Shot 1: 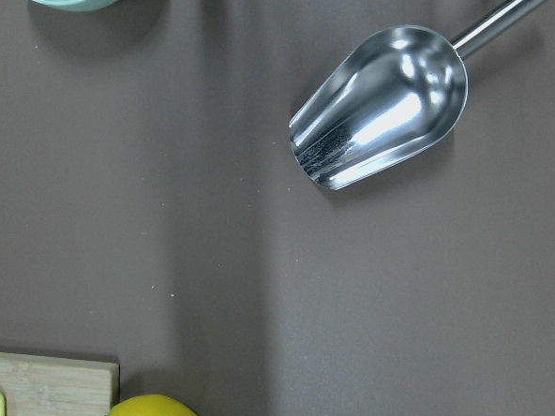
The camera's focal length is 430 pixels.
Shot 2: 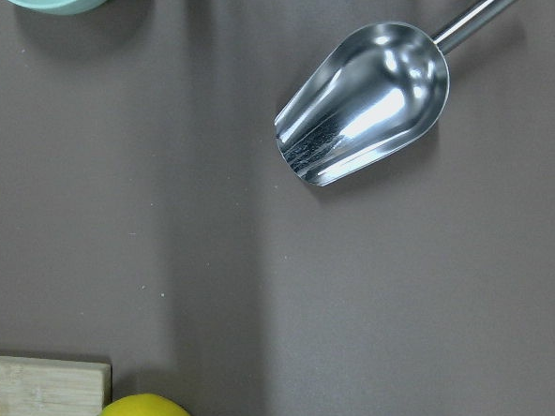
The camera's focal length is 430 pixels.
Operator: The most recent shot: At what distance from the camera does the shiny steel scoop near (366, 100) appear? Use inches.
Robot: 13.7 in
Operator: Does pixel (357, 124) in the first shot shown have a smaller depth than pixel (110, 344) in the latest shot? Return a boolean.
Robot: true
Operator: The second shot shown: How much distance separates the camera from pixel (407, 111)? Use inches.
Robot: 13.6 in
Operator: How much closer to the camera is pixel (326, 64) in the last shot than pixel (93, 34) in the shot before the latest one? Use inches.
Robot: 2.2 in
